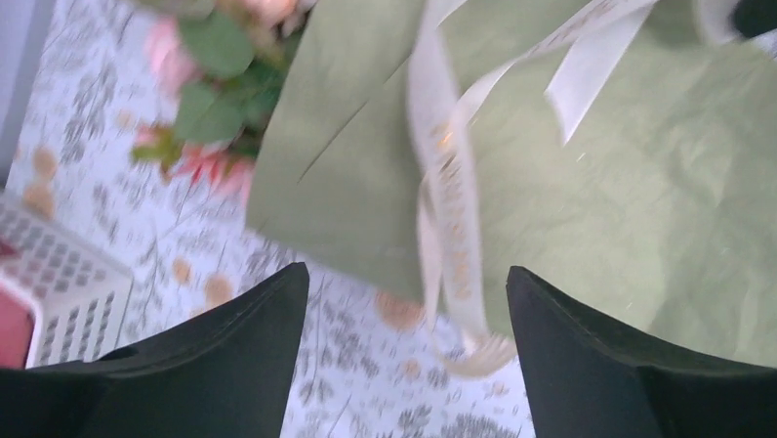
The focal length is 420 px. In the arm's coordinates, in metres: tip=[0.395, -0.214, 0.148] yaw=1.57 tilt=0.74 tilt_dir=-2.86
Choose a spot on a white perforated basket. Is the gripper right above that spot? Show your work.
White perforated basket: at (61, 278)
Where the gripper would land: (447, 229)
Gap right in the picture: about -0.310 m
Gap up in the picture: about -0.059 m
Picture right, in the arm's axes = (cos(yaw), sin(yaw)) = (cos(1.57), sin(1.57)) = (0.001, 1.000)
Picture up, in the arm's axes = (-sin(yaw), cos(yaw)) = (-1.000, 0.001)
Move = gap right * picture right + gap up * picture up = -0.310 * (0.001, 1.000) + (-0.059) * (-1.000, 0.001) = (0.059, -0.310) m
New position = tip + move = (0.395, -0.214) + (0.059, -0.310) = (0.454, -0.524) m
Length of the move = sqrt(0.059^2 + (-0.310)^2) = 0.316 m
Lined up (within 0.02 m)? 0.316 >= 0.02, so no
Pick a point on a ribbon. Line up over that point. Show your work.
Ribbon: at (601, 28)
Where the gripper would land: (447, 229)
Gap right in the picture: about 0.073 m
Gap up in the picture: about 0.102 m
Picture right, in the arm's axes = (cos(yaw), sin(yaw)) = (cos(1.57), sin(1.57)) = (0.001, 1.000)
Picture up, in the arm's axes = (-sin(yaw), cos(yaw)) = (-1.000, 0.001)
Move = gap right * picture right + gap up * picture up = 0.073 * (0.001, 1.000) + 0.102 * (-1.000, 0.001) = (-0.102, 0.073) m
New position = tip + move = (0.395, -0.214) + (-0.102, 0.073) = (0.293, -0.141) m
Length of the move = sqrt((-0.102)^2 + 0.073^2) = 0.125 m
Lined up before moving (within 0.02 m)? 0.125 >= 0.02, so no
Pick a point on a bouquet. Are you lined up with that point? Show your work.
Bouquet: at (225, 33)
Where the gripper would land: (447, 229)
Gap right in the picture: about -0.109 m
Gap up in the picture: about 0.099 m
Picture right, in the arm's axes = (cos(yaw), sin(yaw)) = (cos(1.57), sin(1.57)) = (0.001, 1.000)
Picture up, in the arm's axes = (-sin(yaw), cos(yaw)) = (-1.000, 0.001)
Move = gap right * picture right + gap up * picture up = -0.109 * (0.001, 1.000) + 0.099 * (-1.000, 0.001) = (-0.099, -0.109) m
New position = tip + move = (0.395, -0.214) + (-0.099, -0.109) = (0.296, -0.323) m
Length of the move = sqrt((-0.099)^2 + (-0.109)^2) = 0.147 m
Lined up (within 0.02 m)? 0.147 >= 0.02, so no
